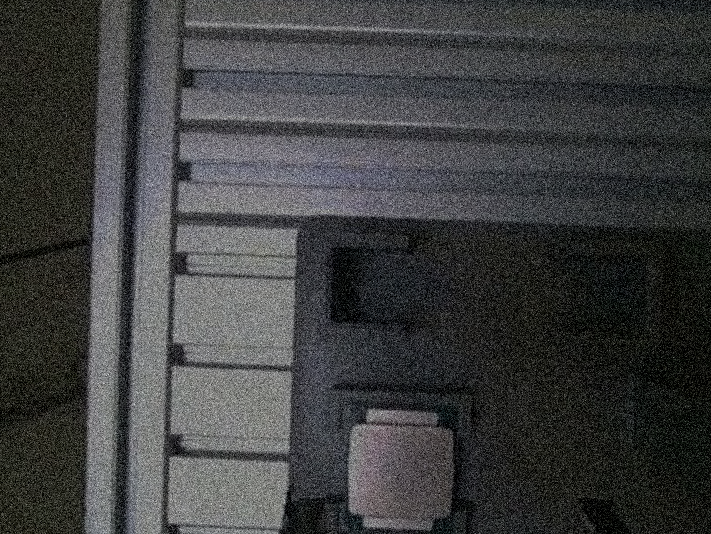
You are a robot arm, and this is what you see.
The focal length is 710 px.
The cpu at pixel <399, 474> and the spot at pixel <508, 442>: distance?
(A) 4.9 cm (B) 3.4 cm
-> A
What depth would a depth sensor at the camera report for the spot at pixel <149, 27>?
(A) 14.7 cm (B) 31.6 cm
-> B
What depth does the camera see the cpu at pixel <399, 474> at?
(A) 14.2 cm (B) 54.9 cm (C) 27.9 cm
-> C
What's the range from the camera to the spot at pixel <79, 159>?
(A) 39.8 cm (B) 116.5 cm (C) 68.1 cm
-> B
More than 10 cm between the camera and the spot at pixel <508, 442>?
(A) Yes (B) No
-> A
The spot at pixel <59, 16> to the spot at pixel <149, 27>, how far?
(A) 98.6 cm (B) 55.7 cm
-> A
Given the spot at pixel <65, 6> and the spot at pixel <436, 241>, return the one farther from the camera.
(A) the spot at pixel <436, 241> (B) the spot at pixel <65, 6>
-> B
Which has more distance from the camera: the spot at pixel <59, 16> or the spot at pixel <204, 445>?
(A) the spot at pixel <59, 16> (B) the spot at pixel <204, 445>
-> A
